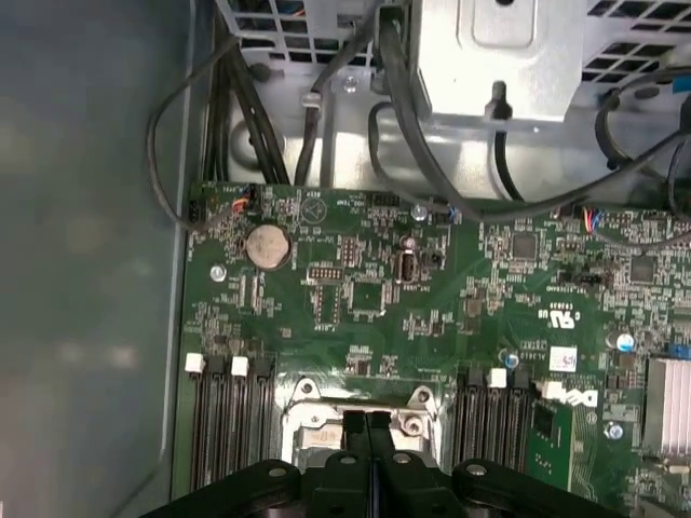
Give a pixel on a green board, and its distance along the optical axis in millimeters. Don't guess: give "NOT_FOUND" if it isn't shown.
(486, 271), 206 millimeters

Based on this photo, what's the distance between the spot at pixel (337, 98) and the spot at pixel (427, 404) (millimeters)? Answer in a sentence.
I'd say 159 millimeters.

